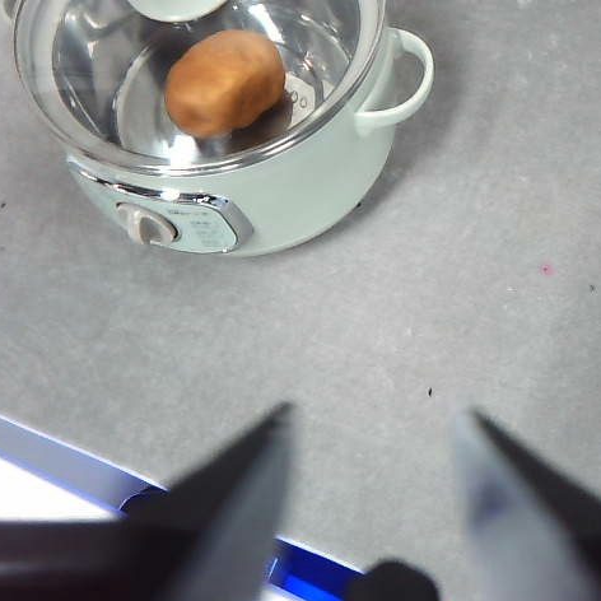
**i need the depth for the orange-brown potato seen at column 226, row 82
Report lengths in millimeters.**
Its depth is about 388 mm.

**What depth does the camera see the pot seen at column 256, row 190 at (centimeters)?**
That's 36.2 cm.

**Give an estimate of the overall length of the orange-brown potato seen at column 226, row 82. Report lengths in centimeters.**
I'd say 8.9 cm.

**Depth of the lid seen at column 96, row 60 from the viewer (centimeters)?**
It's 43.4 cm away.

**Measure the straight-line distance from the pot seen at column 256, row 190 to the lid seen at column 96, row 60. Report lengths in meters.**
Looks like 0.191 m.

